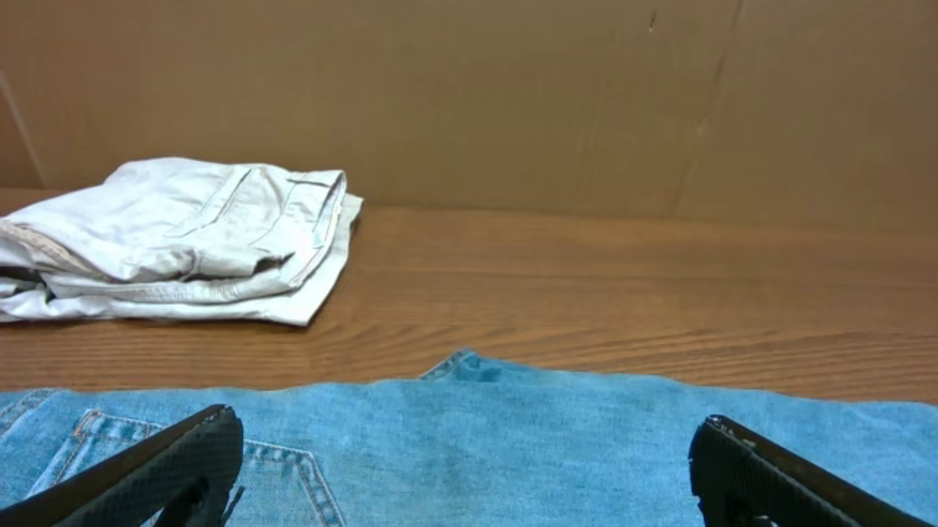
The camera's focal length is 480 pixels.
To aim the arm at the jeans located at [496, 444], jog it 1.7 cm to the right and 16.2 cm down.
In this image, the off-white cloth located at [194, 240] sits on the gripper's left.
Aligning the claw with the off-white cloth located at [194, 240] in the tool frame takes 24.0 cm to the left and 9.0 cm down.
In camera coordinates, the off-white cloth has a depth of 41.1 cm.
